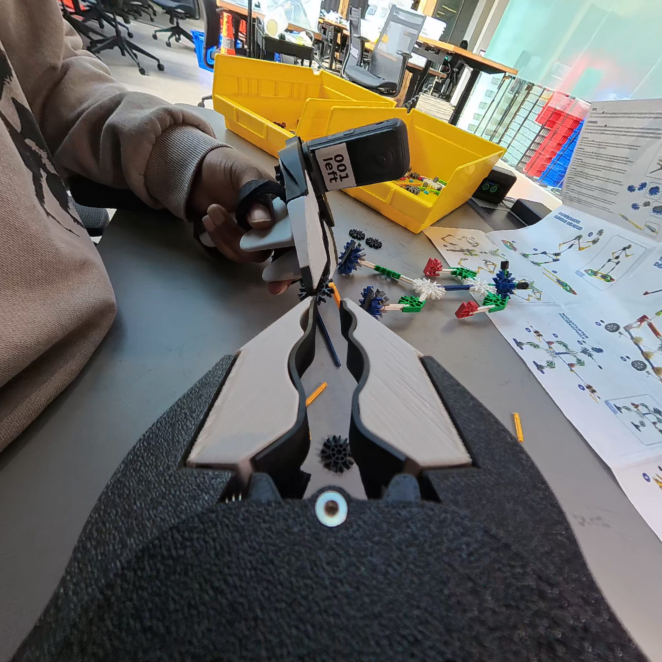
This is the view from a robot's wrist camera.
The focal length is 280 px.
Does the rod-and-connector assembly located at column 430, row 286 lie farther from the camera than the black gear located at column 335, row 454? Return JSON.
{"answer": true}
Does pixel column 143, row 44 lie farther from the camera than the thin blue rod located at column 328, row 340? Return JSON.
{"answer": true}
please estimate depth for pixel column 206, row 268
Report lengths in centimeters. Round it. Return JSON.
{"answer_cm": 27}
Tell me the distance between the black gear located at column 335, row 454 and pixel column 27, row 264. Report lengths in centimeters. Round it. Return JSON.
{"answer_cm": 21}
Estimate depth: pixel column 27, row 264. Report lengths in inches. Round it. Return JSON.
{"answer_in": 6}
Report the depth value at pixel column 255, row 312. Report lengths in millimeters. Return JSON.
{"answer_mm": 250}
